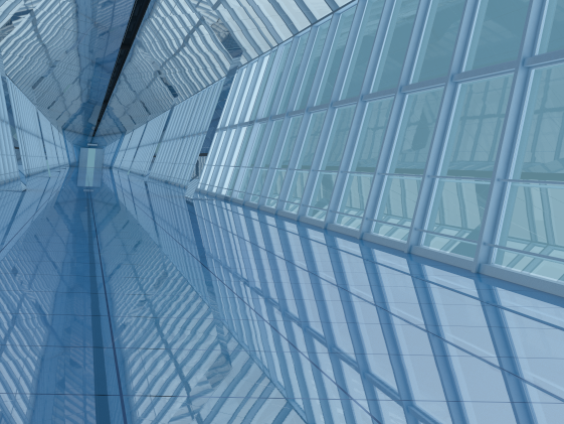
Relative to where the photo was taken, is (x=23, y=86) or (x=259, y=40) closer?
(x=259, y=40)

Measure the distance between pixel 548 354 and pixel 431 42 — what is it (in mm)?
29054

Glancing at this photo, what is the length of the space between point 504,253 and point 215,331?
29.7m

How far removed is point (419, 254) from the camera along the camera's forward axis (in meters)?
11.6

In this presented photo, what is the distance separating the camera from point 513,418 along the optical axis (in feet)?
13.7

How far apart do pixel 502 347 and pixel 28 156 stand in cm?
3993

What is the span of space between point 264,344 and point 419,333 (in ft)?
3.86

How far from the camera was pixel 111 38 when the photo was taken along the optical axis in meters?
19.5

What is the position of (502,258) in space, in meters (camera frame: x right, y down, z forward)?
(7.85, 1.39, 34.08)

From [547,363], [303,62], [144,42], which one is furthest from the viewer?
[303,62]

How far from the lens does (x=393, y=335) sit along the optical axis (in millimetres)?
5931

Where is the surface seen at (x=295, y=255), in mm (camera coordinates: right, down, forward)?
(141, 449, 10732)

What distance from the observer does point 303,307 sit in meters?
6.82

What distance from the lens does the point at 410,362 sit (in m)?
5.18

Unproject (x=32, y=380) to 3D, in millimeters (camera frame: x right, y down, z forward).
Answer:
(-1111, 704, 4226)

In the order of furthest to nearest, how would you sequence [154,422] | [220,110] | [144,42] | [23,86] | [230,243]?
[23,86]
[220,110]
[144,42]
[230,243]
[154,422]

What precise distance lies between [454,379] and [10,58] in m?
28.6

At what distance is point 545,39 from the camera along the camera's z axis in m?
37.3

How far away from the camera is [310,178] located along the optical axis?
17.8 metres

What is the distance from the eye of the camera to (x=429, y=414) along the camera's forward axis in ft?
13.6

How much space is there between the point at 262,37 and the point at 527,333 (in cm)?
1755

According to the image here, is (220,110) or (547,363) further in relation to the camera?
(220,110)

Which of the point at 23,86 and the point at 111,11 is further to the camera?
the point at 23,86
